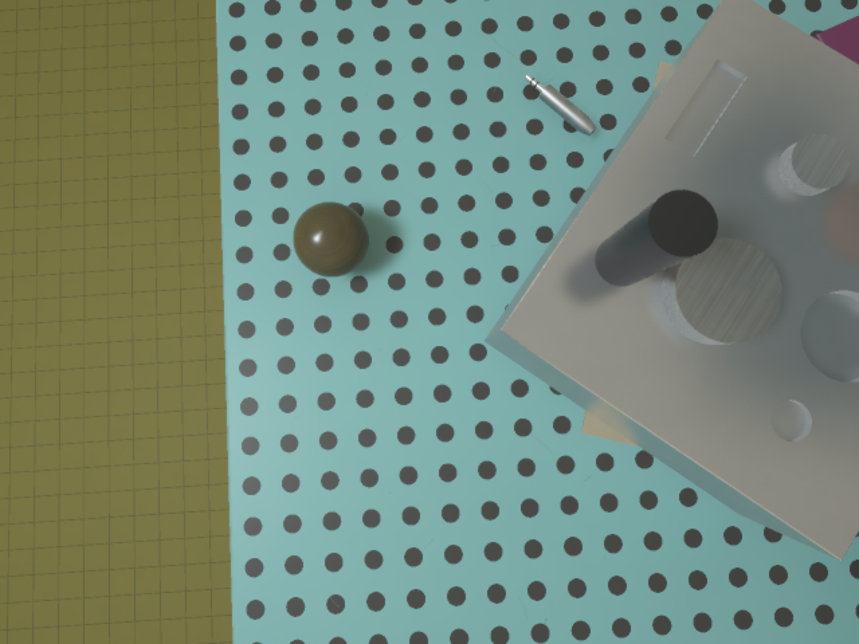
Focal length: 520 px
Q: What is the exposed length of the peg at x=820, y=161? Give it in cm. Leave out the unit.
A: 0.8
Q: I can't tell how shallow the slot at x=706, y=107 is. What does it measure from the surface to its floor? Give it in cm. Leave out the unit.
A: 0.3
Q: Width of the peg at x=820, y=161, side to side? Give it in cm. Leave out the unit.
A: 2.4
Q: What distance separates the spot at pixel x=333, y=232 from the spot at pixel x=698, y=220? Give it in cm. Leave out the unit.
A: 16.2
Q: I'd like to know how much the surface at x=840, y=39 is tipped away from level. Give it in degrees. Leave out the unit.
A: 0
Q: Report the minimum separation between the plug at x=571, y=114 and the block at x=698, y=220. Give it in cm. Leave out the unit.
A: 1.5
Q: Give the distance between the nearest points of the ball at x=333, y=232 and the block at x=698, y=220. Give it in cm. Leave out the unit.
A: 7.8
